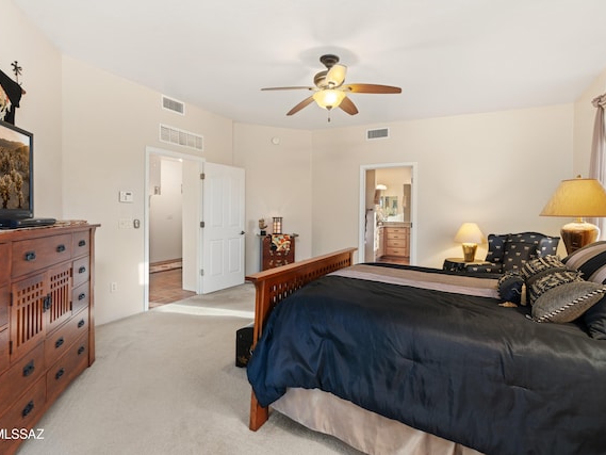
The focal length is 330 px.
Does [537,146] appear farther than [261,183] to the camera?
No

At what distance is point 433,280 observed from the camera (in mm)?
2261

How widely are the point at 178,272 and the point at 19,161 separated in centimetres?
479

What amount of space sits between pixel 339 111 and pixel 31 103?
3659 millimetres

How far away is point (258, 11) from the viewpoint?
245 cm

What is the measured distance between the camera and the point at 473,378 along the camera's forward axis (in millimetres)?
1370

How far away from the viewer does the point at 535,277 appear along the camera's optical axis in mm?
1843

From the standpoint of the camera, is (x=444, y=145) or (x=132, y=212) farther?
(x=444, y=145)

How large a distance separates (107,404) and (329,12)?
3.14m

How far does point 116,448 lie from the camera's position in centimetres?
167

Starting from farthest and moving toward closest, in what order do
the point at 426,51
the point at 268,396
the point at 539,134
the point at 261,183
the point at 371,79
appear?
the point at 261,183 → the point at 539,134 → the point at 371,79 → the point at 426,51 → the point at 268,396

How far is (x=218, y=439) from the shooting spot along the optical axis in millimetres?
1763

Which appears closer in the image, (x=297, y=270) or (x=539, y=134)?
(x=297, y=270)

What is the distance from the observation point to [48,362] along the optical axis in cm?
185

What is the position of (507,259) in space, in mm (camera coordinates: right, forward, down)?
(2540, 4159, 399)

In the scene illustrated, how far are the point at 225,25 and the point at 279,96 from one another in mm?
1663

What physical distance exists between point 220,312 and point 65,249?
7.18 ft

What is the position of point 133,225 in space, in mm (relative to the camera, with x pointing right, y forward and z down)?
(-2054, 3883, -25)

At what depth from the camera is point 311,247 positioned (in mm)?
6079

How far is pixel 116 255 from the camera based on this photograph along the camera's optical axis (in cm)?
369

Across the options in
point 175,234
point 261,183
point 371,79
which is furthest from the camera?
point 175,234

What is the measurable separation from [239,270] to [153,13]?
3774mm

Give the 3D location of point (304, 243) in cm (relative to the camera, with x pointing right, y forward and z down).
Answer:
(1, 606, 30)
